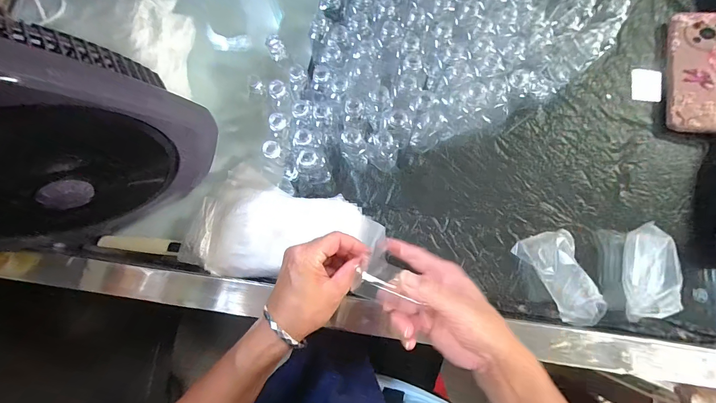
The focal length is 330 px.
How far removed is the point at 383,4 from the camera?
0.399m

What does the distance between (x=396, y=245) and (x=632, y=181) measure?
0.330 meters

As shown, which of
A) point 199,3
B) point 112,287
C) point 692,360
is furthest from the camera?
point 112,287

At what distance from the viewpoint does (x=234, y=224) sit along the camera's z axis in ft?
1.256

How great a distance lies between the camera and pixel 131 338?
0.446m

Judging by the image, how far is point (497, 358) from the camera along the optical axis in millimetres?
278

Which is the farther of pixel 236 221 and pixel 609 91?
pixel 609 91

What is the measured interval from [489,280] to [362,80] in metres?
0.289

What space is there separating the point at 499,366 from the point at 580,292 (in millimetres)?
150

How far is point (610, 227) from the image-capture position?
41.5 cm

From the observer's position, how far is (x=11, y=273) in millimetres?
396

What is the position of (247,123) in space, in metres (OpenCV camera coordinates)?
(-0.154, -0.109, 0.462)

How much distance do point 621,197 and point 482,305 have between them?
0.280m

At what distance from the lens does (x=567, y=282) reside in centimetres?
36.4

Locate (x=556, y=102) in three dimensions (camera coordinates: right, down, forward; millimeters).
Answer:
(266, -132, 443)

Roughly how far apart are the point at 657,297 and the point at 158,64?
62.6 centimetres

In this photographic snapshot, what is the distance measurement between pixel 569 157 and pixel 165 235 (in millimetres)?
550

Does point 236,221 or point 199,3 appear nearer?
point 236,221

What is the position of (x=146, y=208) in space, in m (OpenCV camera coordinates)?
(-0.261, 0.009, 0.410)

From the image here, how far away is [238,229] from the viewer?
38.2 cm

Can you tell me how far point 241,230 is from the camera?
0.382 meters

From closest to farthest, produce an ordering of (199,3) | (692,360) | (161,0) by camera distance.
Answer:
1. (692,360)
2. (161,0)
3. (199,3)

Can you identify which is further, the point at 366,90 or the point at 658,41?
the point at 658,41
